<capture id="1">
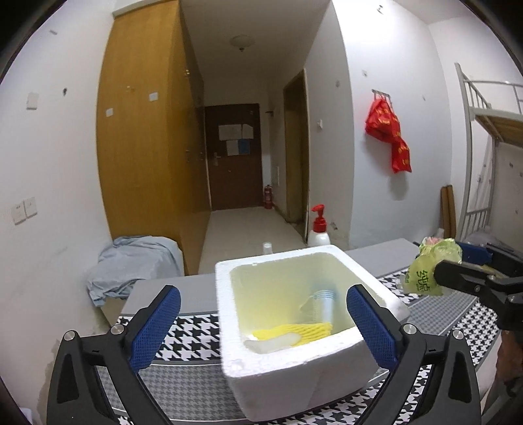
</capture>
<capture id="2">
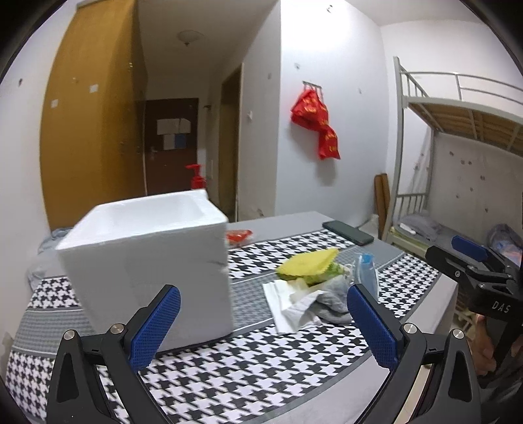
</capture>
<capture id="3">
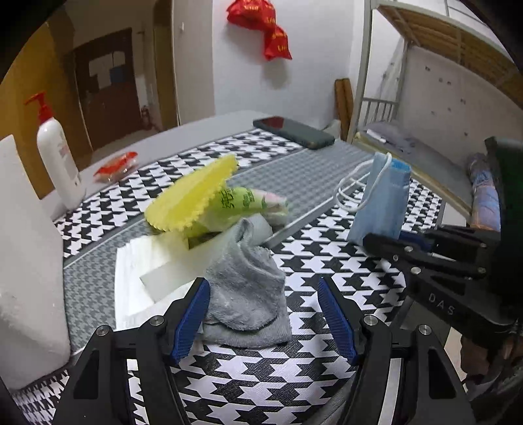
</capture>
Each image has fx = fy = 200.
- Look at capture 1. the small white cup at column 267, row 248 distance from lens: 1.3 feet
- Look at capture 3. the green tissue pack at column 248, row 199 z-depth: 0.5 feet
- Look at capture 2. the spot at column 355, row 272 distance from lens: 0.9 feet
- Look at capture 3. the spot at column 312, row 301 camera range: 0.4 feet
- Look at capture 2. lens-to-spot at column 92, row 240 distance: 0.4 feet
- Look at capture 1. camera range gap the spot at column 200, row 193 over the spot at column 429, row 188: 3.7 feet
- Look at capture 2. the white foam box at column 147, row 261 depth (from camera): 0.5 feet
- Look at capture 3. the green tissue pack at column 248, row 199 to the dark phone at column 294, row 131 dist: 0.8 feet
